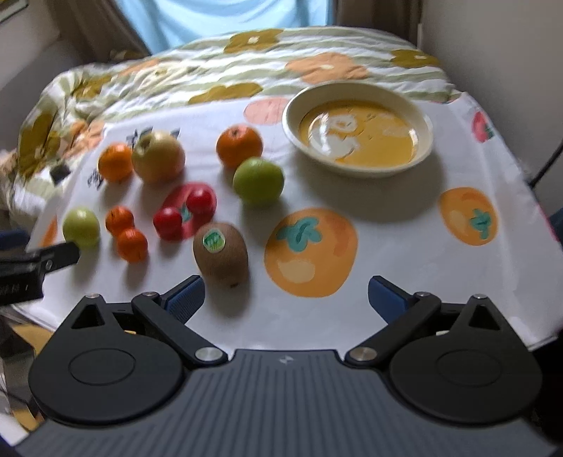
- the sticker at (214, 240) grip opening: 0.02 metres
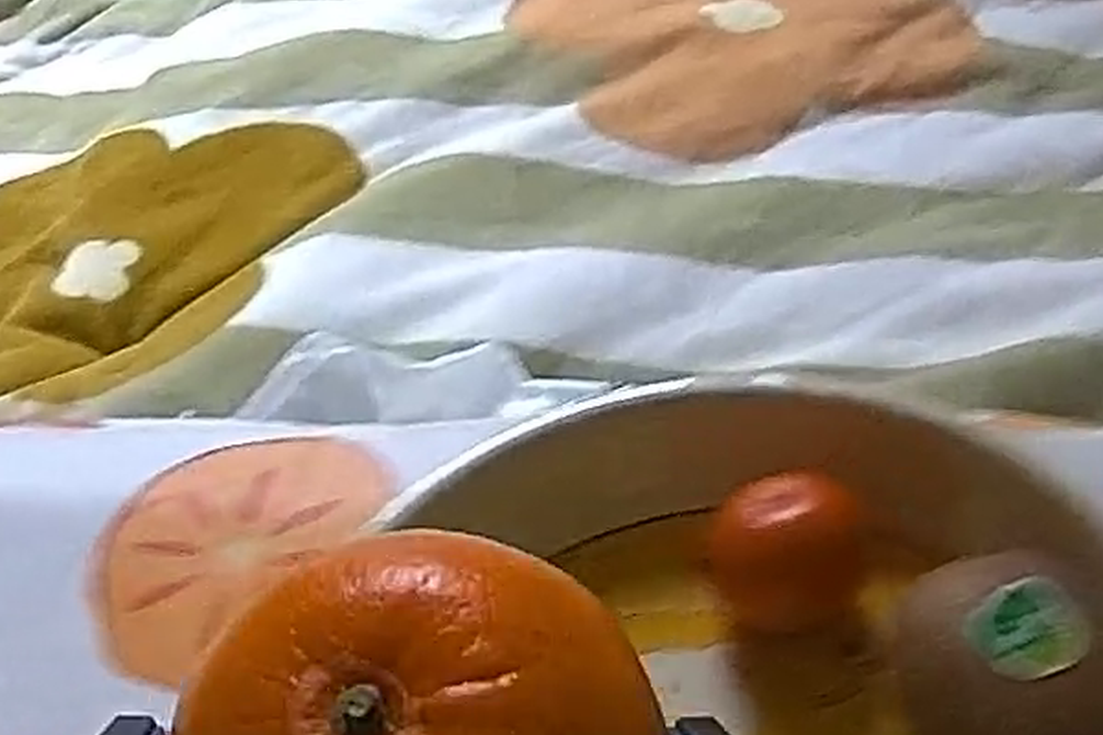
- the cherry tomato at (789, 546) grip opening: 0.04 metres
